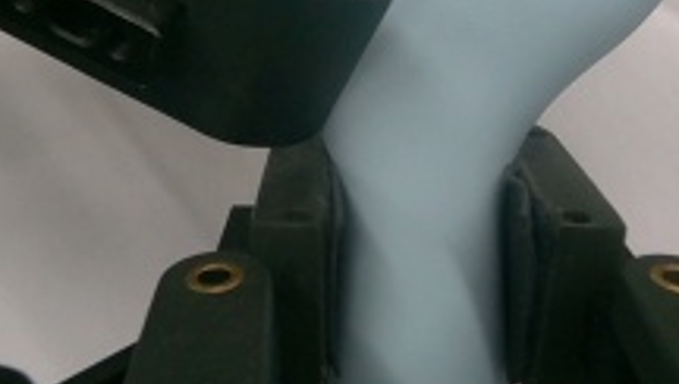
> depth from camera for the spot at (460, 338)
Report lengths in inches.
3.3 inches
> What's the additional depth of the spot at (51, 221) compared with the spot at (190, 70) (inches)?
4.8 inches
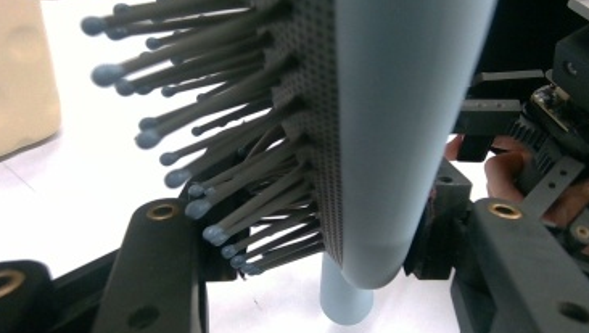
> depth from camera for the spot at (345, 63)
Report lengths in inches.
2.0 inches
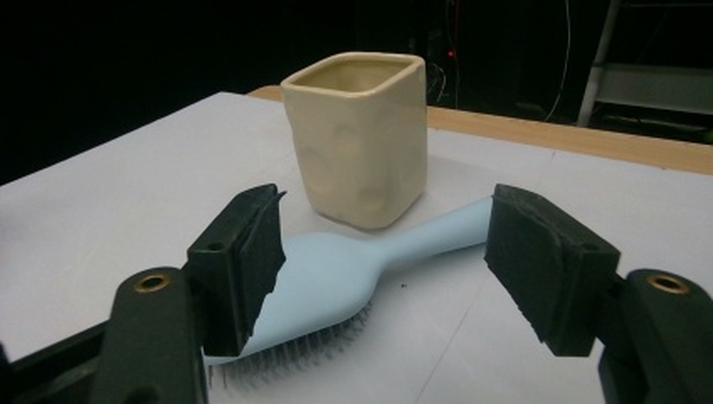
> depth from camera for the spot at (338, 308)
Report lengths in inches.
7.2 inches
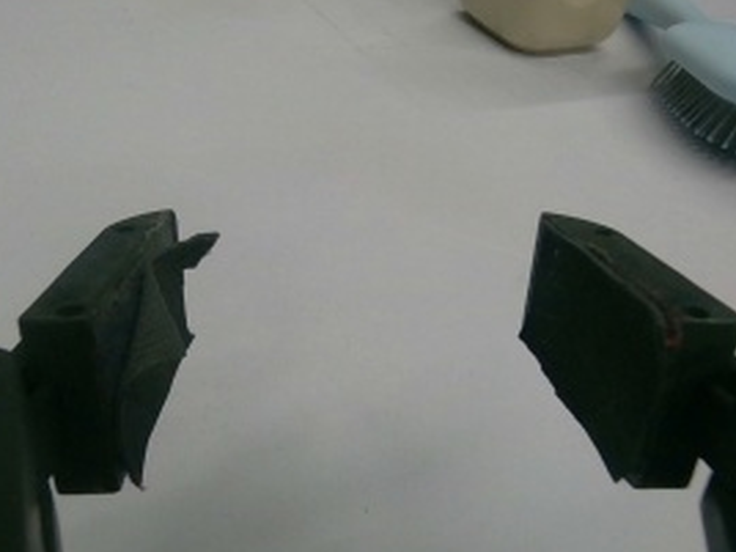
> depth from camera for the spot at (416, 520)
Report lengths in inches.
5.5 inches
